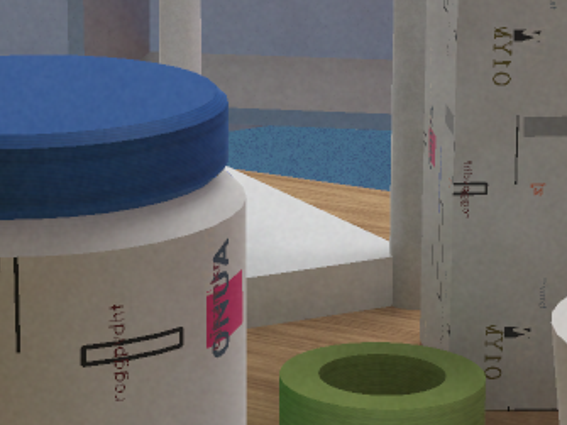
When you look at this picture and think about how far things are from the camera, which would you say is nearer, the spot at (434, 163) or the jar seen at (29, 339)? jar seen at (29, 339)
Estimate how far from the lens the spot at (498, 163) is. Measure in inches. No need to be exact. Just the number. 22
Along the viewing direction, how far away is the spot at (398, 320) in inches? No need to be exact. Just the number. 26
